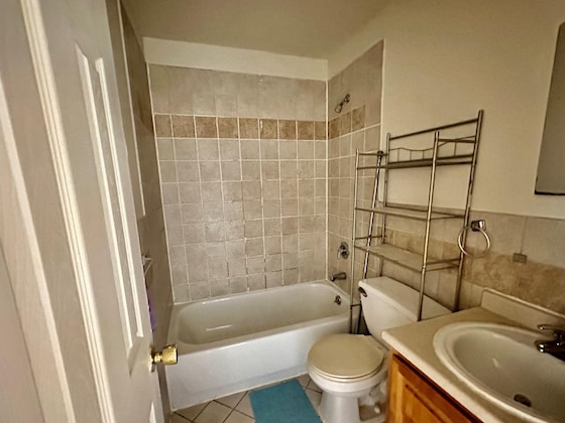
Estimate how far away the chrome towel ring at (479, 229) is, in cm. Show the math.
Edges: (474, 219), (474, 258)
True size ≈ 16.5 cm
Size in pixels = 258 − 219 = 39 px
Focal length ≈ 270 px
Distance = focal length × true size / size in pixels = 270 × 16.5 / 39 = 114.2 cm
